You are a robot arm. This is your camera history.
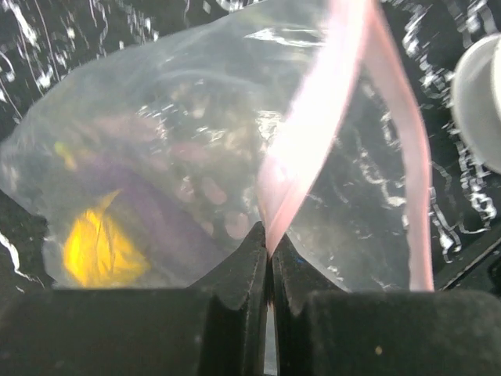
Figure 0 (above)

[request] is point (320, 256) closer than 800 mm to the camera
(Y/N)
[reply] Y
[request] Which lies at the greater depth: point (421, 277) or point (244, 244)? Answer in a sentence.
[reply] Of point (421, 277) and point (244, 244), the more distant from the viewpoint is point (421, 277).
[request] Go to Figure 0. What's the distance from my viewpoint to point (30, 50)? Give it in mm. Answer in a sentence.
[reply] The distance between the lens and point (30, 50) is 349 mm.
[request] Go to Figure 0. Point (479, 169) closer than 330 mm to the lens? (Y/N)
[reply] N
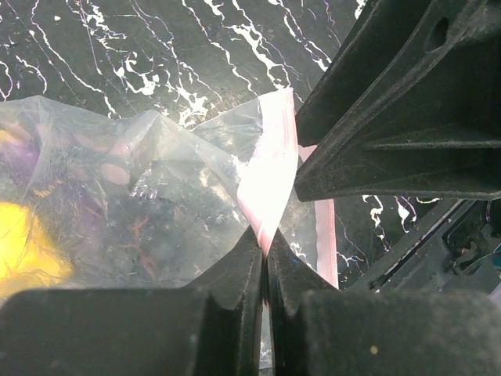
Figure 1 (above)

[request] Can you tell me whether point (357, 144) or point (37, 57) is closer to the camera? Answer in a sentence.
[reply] Comparing how far point (357, 144) and point (37, 57) are from the camera, the nearer is point (357, 144).
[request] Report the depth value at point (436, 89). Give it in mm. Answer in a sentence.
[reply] The estimated depth of point (436, 89) from the camera is 109 mm.
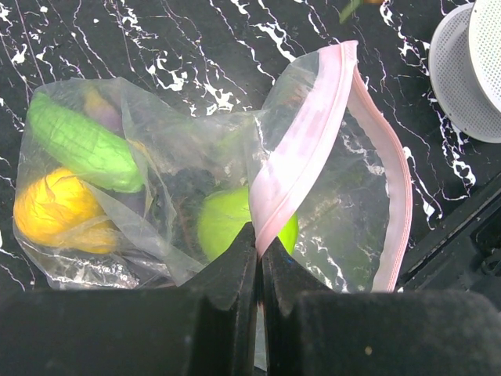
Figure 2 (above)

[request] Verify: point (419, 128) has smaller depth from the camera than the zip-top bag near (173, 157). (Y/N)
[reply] N
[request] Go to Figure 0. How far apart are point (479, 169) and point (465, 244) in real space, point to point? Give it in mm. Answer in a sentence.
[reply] Point (465, 244) lies at a distance from point (479, 169) of about 102 mm.
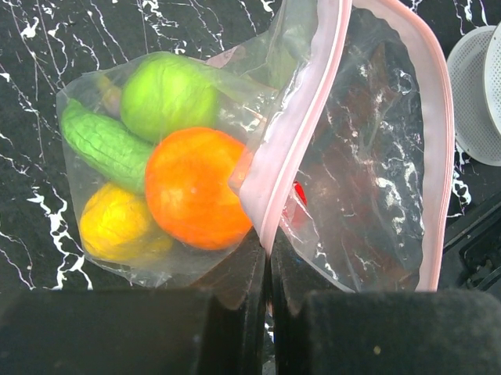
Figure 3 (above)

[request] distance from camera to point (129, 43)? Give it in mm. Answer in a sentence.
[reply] The distance from the camera to point (129, 43) is 346 mm.
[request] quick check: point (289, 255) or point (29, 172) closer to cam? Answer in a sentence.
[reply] Depth-wise, of point (289, 255) and point (29, 172), the nearer is point (289, 255).
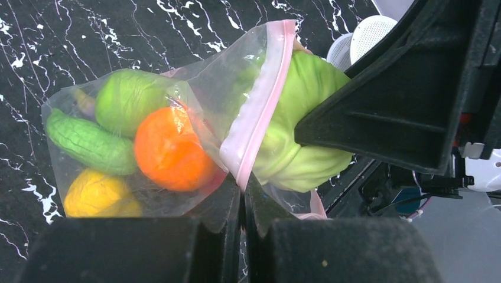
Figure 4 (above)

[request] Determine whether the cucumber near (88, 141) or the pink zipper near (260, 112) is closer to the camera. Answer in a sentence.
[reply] Between the cucumber near (88, 141) and the pink zipper near (260, 112), the lens is nearest to the pink zipper.
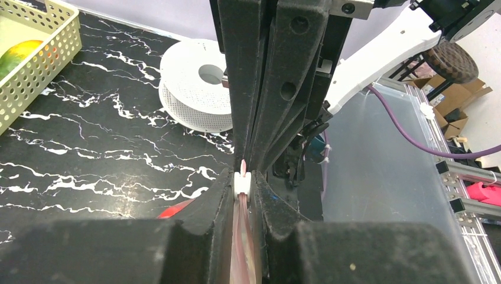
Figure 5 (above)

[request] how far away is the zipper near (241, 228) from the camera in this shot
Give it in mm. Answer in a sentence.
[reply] From where the picture was taken, the zipper near (241, 228) is about 133 mm away.
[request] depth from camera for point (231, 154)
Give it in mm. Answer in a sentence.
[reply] From where the picture was taken, point (231, 154) is about 513 mm away.
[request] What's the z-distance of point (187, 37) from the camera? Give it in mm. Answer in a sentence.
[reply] Along the camera's viewing axis, point (187, 37) is 648 mm out.
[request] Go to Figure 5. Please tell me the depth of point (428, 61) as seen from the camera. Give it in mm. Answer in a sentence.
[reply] Looking through the camera, point (428, 61) is about 1321 mm away.
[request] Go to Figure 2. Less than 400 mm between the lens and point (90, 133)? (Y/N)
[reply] Y
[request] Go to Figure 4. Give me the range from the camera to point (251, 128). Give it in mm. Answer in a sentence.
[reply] Point (251, 128) is at a depth of 120 mm.
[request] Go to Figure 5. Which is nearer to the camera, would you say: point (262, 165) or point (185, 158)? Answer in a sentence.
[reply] Weighing point (262, 165) against point (185, 158) for camera distance, the nearer is point (262, 165).
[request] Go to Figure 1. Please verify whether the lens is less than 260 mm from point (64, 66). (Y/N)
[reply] N
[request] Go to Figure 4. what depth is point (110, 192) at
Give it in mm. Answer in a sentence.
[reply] Measured from the camera, point (110, 192) is 253 mm away.
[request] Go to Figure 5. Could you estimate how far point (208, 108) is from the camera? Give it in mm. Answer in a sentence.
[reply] The depth of point (208, 108) is 467 mm.
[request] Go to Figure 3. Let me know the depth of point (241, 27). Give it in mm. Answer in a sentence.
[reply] The range from the camera to point (241, 27) is 372 mm.
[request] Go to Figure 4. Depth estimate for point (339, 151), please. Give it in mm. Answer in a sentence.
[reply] Judging by eye, point (339, 151) is 173 mm from the camera.
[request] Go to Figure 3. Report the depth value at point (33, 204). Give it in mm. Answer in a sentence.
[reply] The image puts point (33, 204) at a depth of 326 mm.
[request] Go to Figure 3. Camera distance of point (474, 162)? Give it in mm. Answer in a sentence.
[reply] The distance between the lens and point (474, 162) is 452 mm.
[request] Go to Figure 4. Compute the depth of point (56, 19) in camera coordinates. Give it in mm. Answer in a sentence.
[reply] Measured from the camera, point (56, 19) is 334 mm away.
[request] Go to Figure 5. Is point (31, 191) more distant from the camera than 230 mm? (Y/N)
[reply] Y
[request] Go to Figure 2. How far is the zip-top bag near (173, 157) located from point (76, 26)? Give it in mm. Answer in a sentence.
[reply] Taking depth into account, the zip-top bag near (173, 157) and point (76, 26) are 175 mm apart.
